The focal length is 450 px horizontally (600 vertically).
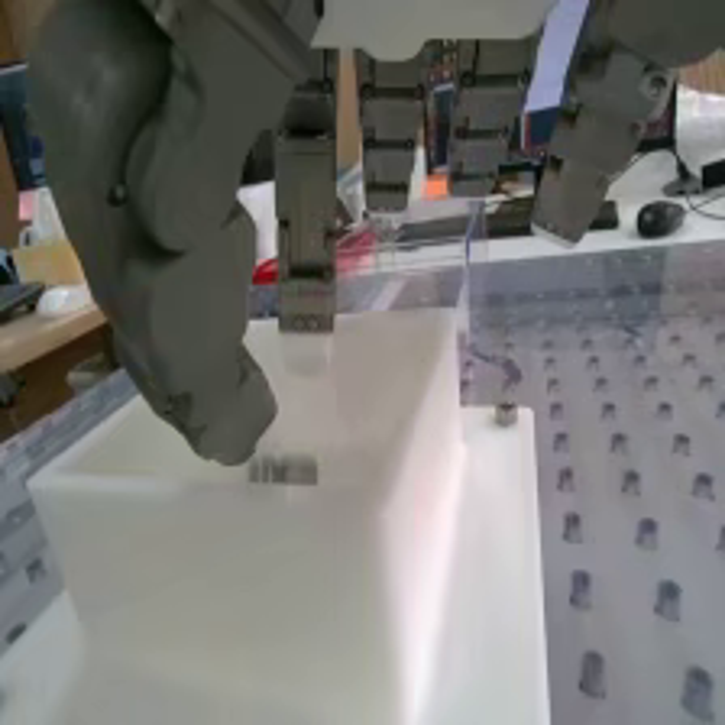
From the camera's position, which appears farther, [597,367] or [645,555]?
[597,367]

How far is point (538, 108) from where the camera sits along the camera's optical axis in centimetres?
101.7

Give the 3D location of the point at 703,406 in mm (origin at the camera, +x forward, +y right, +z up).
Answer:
(220, 168, -17)

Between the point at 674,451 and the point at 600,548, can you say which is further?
the point at 674,451

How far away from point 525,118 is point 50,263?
4.257 ft

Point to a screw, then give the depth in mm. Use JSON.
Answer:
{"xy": [506, 415], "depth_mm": 230}

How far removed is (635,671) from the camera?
12.3 cm

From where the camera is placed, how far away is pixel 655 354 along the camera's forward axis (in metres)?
0.271

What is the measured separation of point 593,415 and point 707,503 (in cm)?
6.5

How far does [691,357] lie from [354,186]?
1056 mm

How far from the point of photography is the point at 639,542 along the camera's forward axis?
0.159 meters

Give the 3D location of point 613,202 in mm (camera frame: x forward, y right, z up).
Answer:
(922, 515, 250)

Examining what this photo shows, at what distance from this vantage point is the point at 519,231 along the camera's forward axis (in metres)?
0.897

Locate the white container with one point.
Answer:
(221,590)

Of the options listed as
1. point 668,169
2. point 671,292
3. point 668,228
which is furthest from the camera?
point 668,169

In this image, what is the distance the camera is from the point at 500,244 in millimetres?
863

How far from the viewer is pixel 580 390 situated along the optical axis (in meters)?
0.252

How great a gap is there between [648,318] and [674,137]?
0.816 m

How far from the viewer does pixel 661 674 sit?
12.1cm
